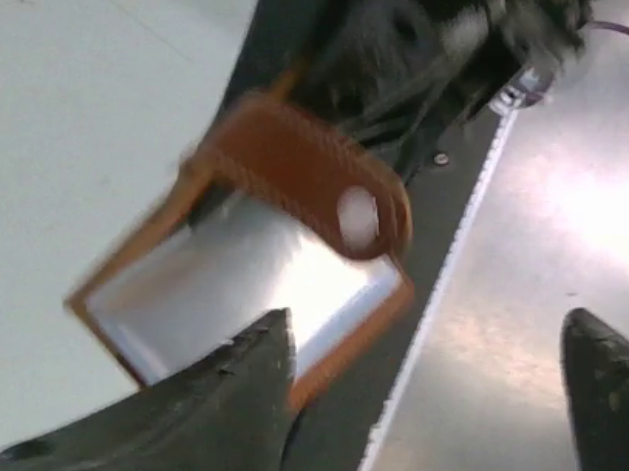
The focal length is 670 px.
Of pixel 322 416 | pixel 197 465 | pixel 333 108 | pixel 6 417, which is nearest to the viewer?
pixel 197 465

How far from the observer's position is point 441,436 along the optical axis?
19.87 inches

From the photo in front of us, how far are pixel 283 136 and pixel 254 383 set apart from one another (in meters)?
0.057

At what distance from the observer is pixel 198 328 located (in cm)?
23.5

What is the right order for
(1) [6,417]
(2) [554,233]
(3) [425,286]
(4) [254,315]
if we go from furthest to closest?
(2) [554,233] → (3) [425,286] → (1) [6,417] → (4) [254,315]

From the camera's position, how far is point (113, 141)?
0.420 metres

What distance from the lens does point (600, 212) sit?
605 mm

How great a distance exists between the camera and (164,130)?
43.3 cm

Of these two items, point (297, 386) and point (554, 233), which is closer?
point (297, 386)

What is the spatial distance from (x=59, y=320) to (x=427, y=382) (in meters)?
0.257

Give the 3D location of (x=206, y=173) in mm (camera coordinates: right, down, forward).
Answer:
(-24, -14, 158)

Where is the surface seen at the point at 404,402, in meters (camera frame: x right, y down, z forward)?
(0.068, 0.124, 0.492)

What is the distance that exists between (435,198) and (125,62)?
237mm

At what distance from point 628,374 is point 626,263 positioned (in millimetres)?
587

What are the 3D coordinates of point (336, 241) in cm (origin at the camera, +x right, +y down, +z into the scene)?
(0.5, 0.1, 14.6)

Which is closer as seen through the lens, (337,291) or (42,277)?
(337,291)

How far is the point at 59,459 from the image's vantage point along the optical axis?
7.0cm

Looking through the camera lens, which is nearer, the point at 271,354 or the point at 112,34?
the point at 271,354

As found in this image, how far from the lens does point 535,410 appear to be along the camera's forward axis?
1.807 ft

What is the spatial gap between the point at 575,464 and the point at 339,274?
43.4 cm

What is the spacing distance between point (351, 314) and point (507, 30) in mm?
134

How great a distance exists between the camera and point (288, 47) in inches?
6.81

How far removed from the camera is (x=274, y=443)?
0.134m
